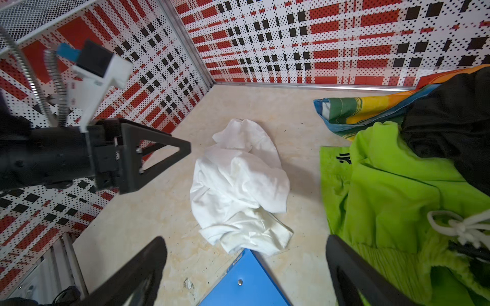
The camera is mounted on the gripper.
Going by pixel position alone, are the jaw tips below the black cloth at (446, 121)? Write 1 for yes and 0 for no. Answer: 1.
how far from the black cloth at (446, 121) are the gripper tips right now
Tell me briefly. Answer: Estimated at 26.2 centimeters.
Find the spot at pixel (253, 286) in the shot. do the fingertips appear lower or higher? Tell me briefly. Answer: In the shot, the fingertips appear higher than the spot at pixel (253, 286).
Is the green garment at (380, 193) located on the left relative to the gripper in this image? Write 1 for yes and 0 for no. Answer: 0
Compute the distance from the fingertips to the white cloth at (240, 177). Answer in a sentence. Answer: Distance is 20.2 centimeters.
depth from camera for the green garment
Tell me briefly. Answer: Close to 23.9 centimeters.
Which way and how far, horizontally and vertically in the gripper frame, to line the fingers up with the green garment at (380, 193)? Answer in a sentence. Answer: Shift 18.7 centimeters to the right and 7.2 centimeters down.
